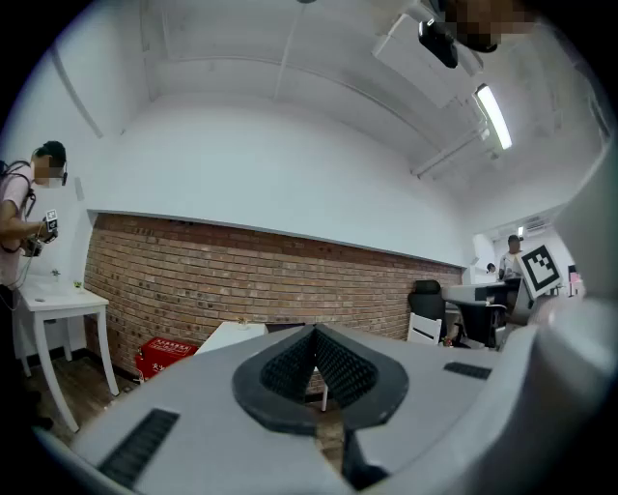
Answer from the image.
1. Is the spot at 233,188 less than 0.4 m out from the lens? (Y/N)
N
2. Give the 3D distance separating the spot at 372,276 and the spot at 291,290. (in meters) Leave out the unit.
0.789
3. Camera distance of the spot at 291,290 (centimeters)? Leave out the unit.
107.2
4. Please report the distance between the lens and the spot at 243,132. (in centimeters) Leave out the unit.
104.5
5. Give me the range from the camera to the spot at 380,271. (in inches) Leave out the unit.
54.2
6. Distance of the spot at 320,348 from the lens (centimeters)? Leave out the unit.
9.5
